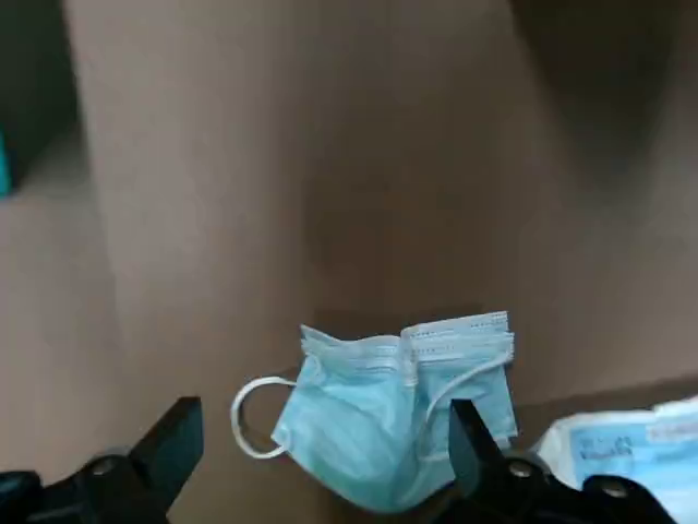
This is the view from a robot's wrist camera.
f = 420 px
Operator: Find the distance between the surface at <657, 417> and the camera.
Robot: About 9.4 in.
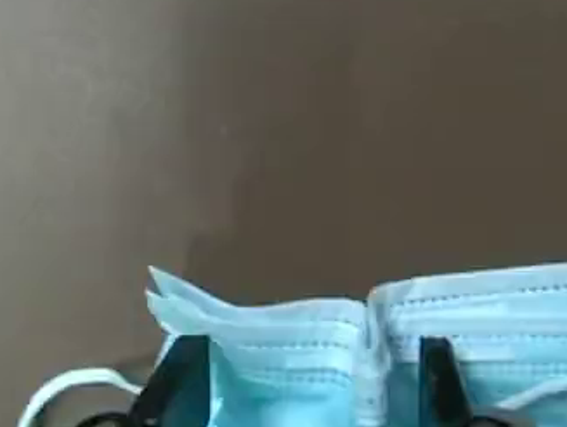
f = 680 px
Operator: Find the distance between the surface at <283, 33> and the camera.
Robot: About 6.1 in.
